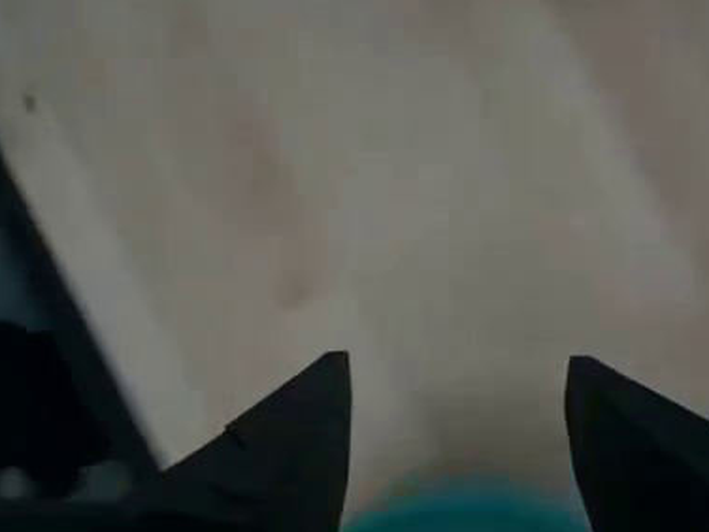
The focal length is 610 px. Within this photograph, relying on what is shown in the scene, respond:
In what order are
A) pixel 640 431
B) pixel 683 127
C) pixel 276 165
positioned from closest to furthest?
pixel 640 431 < pixel 683 127 < pixel 276 165

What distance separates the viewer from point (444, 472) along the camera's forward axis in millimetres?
261

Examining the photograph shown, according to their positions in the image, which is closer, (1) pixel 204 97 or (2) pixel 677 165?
(2) pixel 677 165

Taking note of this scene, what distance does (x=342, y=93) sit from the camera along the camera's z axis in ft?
0.868

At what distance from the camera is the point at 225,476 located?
0.065 meters

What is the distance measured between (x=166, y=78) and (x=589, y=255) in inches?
7.85

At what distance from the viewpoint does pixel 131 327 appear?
0.290 meters

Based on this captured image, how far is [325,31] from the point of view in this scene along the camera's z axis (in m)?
0.265

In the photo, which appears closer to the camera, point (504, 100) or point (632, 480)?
point (632, 480)

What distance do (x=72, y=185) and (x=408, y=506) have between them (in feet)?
0.690

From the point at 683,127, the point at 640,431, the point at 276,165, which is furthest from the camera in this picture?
the point at 276,165

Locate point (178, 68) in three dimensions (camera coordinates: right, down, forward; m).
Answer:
(-0.078, -0.087, 0.280)

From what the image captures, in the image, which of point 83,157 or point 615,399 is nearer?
point 615,399

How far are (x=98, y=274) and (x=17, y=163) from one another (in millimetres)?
66

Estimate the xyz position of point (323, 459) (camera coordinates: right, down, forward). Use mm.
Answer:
(-4, 26, 82)

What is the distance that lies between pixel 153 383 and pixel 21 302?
0.245 ft

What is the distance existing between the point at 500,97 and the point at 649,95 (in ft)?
0.193

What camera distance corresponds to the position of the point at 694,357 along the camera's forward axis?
0.238m

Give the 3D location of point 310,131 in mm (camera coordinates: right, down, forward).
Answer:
(-19, -58, 268)

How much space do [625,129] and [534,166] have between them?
0.038m

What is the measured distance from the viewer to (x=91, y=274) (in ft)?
0.963

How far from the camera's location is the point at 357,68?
0.263m

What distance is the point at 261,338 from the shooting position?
0.277 metres
